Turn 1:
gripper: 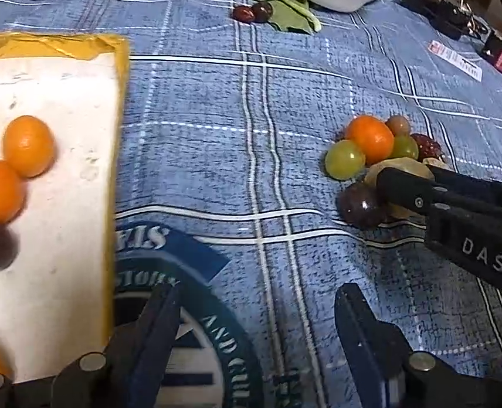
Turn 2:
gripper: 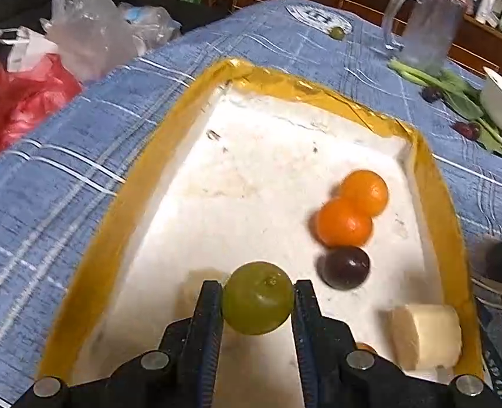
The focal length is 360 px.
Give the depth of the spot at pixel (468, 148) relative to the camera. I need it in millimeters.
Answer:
About 369 mm
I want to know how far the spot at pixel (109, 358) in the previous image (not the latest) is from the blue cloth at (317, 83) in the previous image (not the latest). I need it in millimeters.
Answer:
About 265 mm
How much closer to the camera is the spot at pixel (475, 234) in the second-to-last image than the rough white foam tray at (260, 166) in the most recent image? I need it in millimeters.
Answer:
150 mm
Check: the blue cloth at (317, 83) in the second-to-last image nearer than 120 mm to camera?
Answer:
No
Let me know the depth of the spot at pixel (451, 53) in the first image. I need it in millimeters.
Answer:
About 419 mm
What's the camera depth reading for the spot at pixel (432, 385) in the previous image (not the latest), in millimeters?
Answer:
About 64 mm
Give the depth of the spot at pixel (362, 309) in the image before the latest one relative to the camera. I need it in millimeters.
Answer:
About 99 mm
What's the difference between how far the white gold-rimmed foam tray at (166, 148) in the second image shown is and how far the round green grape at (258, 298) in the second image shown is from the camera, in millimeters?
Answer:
About 91 mm
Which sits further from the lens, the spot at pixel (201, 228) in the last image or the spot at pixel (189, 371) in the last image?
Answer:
The spot at pixel (201, 228) in the last image
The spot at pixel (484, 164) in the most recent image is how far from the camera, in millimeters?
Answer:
About 353 mm
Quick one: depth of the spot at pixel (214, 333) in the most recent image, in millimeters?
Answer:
About 97 mm
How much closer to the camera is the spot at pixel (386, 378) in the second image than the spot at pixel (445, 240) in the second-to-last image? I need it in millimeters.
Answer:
56 mm
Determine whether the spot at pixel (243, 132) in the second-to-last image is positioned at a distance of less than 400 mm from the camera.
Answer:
Yes
